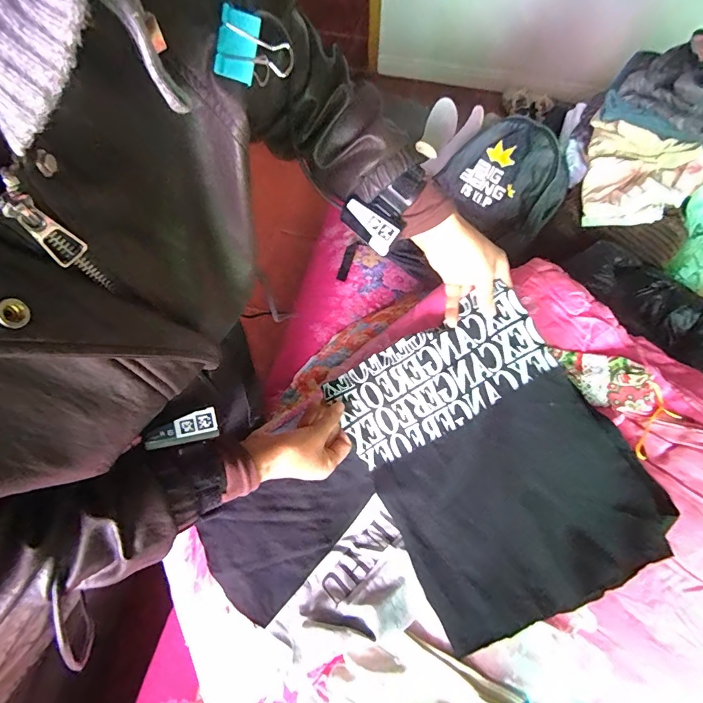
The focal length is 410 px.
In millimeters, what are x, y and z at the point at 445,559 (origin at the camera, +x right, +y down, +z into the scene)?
(107, 236, 467)

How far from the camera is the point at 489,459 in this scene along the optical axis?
480 millimetres

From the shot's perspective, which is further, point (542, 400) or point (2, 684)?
point (2, 684)

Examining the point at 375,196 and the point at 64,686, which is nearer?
the point at 375,196

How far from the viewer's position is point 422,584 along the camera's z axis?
471mm

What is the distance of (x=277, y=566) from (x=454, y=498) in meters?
0.23

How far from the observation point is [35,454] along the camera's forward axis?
201mm

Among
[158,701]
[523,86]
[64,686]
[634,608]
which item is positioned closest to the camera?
[634,608]

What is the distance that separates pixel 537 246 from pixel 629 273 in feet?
0.59

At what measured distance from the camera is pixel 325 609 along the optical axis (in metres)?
0.48

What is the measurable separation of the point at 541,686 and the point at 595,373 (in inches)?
13.42

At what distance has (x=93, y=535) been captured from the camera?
11.88 inches

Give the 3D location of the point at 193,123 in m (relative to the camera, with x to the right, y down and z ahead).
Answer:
(-0.089, -0.129, 0.232)

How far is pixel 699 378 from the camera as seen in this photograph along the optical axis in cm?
51.6

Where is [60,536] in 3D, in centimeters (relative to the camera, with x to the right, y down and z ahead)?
(-20.2, 12.9, 28.6)

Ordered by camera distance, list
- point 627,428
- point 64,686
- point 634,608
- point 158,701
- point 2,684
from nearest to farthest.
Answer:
point 634,608 < point 627,428 < point 158,701 < point 2,684 < point 64,686

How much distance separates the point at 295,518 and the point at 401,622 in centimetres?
17.0

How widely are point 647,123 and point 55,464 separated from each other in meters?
1.05

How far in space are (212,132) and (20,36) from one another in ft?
0.34

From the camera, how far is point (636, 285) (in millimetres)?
764

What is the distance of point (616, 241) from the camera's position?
797 mm

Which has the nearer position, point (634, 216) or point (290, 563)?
point (290, 563)

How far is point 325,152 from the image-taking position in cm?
42.2
